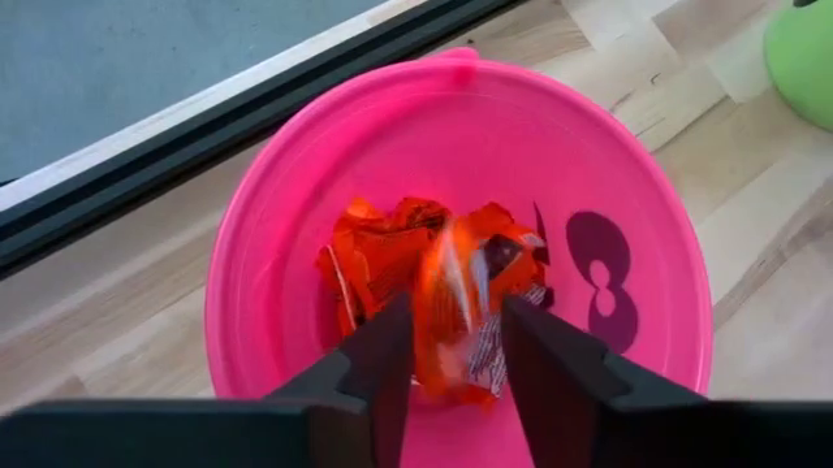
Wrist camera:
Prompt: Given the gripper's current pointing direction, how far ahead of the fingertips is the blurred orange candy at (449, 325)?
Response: About 1.2 in, forward only.

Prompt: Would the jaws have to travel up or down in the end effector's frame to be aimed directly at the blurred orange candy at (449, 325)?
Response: It's down in the gripper's frame.

